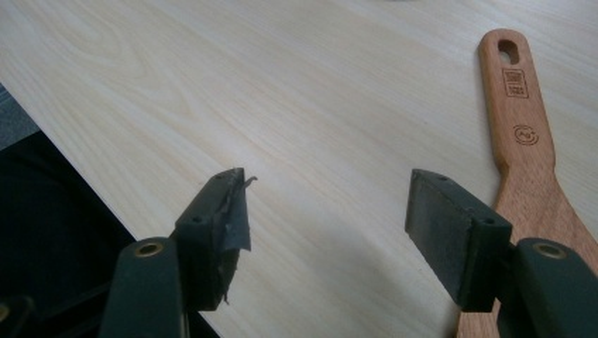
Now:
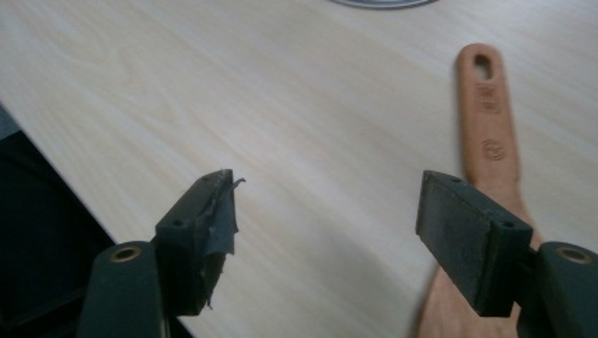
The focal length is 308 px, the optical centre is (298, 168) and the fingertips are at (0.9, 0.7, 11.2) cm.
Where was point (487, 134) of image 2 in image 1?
[518, 119]
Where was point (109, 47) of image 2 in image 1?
[122, 42]
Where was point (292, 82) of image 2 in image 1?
[310, 72]
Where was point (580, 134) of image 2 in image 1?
out of view
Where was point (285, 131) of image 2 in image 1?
[304, 121]
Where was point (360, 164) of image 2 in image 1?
[383, 152]
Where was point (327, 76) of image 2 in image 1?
[346, 66]
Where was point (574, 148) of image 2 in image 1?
out of view
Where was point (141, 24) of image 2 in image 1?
[154, 19]
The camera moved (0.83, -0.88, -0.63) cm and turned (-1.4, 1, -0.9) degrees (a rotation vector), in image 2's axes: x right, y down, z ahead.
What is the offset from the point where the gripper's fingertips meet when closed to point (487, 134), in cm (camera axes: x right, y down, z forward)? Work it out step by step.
In image 1: (518, 119)
Lens distortion: small
Without the rotation = (518, 119) rotated by (1.4, -1, 0.9) degrees = (512, 115)
Disparity in x = 512 - 487 = 25 px
Pixels from centre = 512 - 298 = 214 px
Depth = (focal length · move right - pixels from centre · move ahead) / disparity = (308 · 0.83 - 214 · (-0.63)) / 25 = (255.64 - (-134.82)) / 25 = 390.46 / 25 = 15.6 cm
Right of the camera = (x - centre x) · depth / focal length = (487 - 298) · 15.6 / 308 = 9.6 cm
Down from the camera = (y - centre y) · depth / focal length = (134 - 168) · 15.6 / 308 = -1.7 cm
Offset = (right, down, depth) - fingertips = (9.6, -1.7, 15.6) - (0.9, 0.7, 11.2) = (8.7, -2.4, 4.4) cm
Between the fingers? no
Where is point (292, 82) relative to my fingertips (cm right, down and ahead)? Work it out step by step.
In image 1: (310, 72)
Lens distortion: small
Without the rotation = (310, 72) rotated by (1.4, -1, 0.9) degrees = (306, 64)
Disparity in y = 64 - 82 = -18 px
Pixels from centre = 64 - 168 = -104 px
Depth = (focal length · move down - pixels from centre · move ahead) / disparity = (308 · (-0.88) - (-104) · (-0.63)) / (-18) = (-271.04 - 65.52) / (-18) = -336.56 / (-18) = 18.7 cm
Right of the camera = (x - centre x) · depth / focal length = (292 - 298) · 18.7 / 308 = -0.4 cm
Down from the camera = (y - centre y) · depth / focal length = (82 - 168) · 18.7 / 308 = -5.2 cm
Offset = (right, down, depth) - fingertips = (-0.4, -5.2, 18.7) - (0.9, 0.7, 11.2) = (-1.3, -5.9, 7.5) cm
Between the fingers? no
